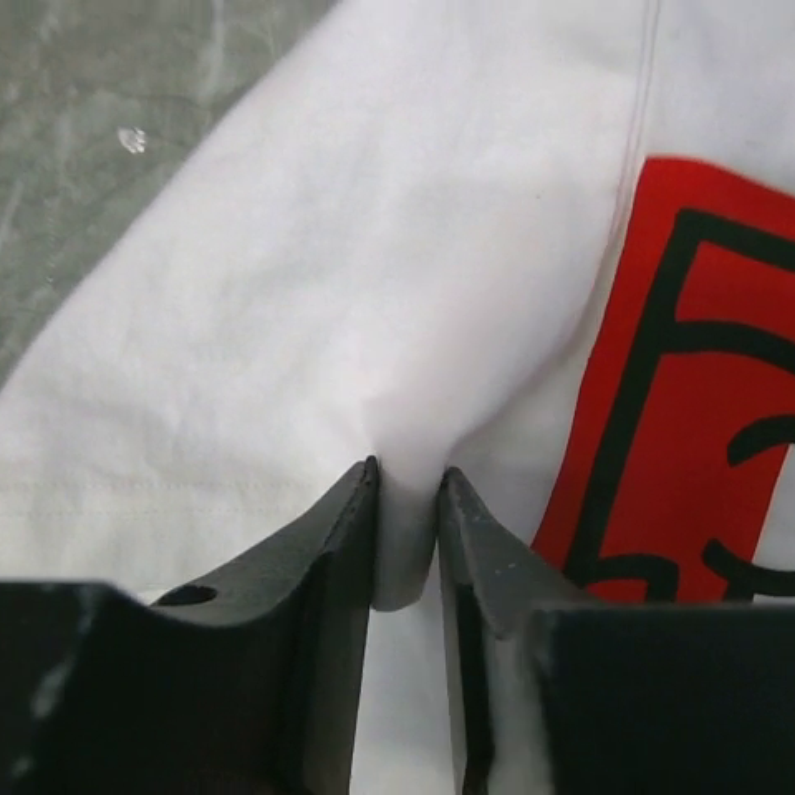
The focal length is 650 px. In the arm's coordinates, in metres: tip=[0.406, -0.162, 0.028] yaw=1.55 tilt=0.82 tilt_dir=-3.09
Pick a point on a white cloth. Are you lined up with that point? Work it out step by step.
White cloth: pixel (371, 272)
Where the gripper would land if it went straight down: (414, 469)
Offset right in the picture ≈ -0.011 m
Offset up in the picture ≈ 0.049 m
Picture right, in the arm's axes = (cos(yaw), sin(yaw)) = (cos(1.55), sin(1.55)) = (0.021, 1.000)
Picture up, in the arm's axes = (-sin(yaw), cos(yaw)) = (-1.000, 0.021)
Move = offset right * picture right + offset up * picture up = -0.011 * (0.021, 1.000) + 0.049 * (-1.000, 0.021) = (-0.049, -0.010) m
New position = tip + move = (0.406, -0.162) + (-0.049, -0.010) = (0.357, -0.172) m
Distance to move = sqrt((-0.049)^2 + (-0.010)^2) = 0.050 m
Lined up (within 0.02 m)? 0.050 >= 0.02, so no
